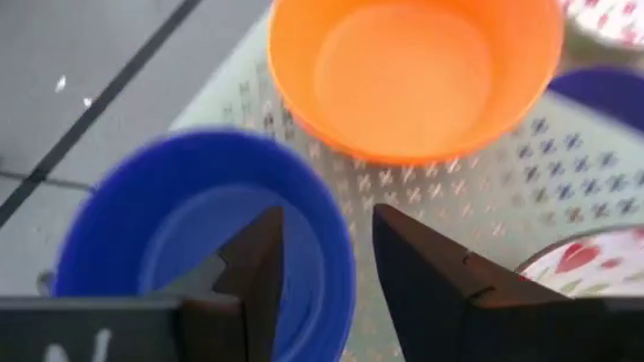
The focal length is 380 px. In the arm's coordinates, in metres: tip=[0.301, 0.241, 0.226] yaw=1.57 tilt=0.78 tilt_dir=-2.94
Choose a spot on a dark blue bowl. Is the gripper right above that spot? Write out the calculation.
Dark blue bowl: pixel (155, 225)
Where the gripper would land: (351, 264)
Error right in the picture ≈ -0.092 m
Error up in the picture ≈ 0.017 m
Picture right, in the arm's axes = (cos(yaw), sin(yaw)) = (cos(1.57), sin(1.57)) = (0.001, 1.000)
Picture up, in the arm's axes = (-sin(yaw), cos(yaw)) = (-1.000, 0.001)
Move = error right × picture right + error up × picture up = -0.092 × (0.001, 1.000) + 0.017 × (-1.000, 0.001) = (-0.017, -0.092) m
New position = tip + move = (0.301, 0.241) + (-0.017, -0.092) = (0.284, 0.149) m
Distance to move = √((-0.017)² + (-0.092)²) = 0.094 m
Lined up (within 0.02 m)? 0.094 ≥ 0.02, so no
